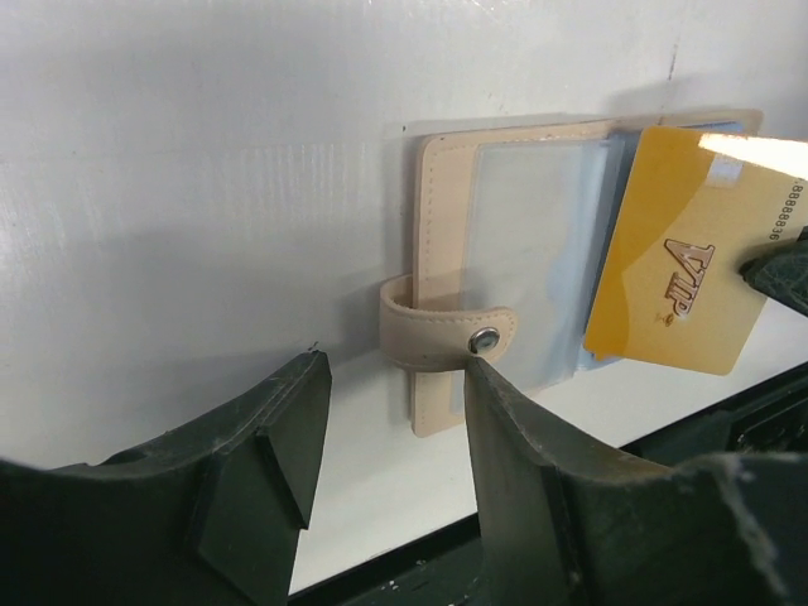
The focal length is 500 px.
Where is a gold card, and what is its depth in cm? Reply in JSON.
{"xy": [711, 198], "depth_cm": 16.0}
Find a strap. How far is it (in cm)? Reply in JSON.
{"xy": [422, 340], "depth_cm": 14.4}
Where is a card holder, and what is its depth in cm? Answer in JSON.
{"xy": [518, 202], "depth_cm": 15.6}
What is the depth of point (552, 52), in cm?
14.4
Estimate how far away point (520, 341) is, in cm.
18.2
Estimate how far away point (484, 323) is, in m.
0.15
